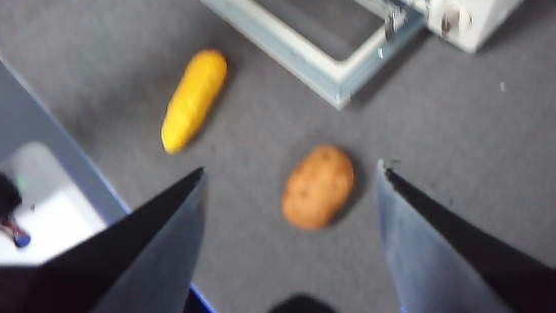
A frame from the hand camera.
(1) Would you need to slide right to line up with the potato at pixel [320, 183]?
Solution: Yes.
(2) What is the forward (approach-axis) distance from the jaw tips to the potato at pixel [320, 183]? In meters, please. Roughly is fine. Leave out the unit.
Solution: 0.28
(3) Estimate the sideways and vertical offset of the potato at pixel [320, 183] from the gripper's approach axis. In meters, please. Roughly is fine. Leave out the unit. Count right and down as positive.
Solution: (0.03, 0.18)
